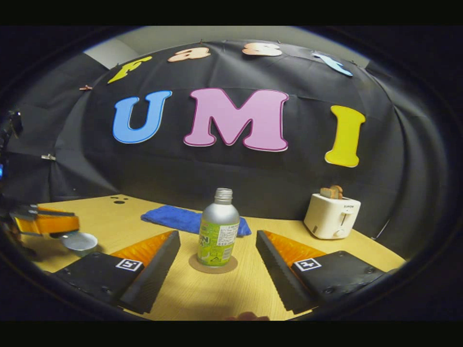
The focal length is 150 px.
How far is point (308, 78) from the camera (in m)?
0.408
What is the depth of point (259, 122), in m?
0.479
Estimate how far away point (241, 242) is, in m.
0.379
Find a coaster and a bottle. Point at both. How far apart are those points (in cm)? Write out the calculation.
Coaster: at (205, 269), depth ≈ 24.2 cm
Bottle: at (220, 215), depth ≈ 23.5 cm
Gap in the image plane ≈ 13.3 cm
Depth gap = 24.2 - 23.5 = 0.7 cm
Straight-line distance = √(gap in the image plane² + depth gap²) = √(13.3² + 0.7²) = 13.3 cm
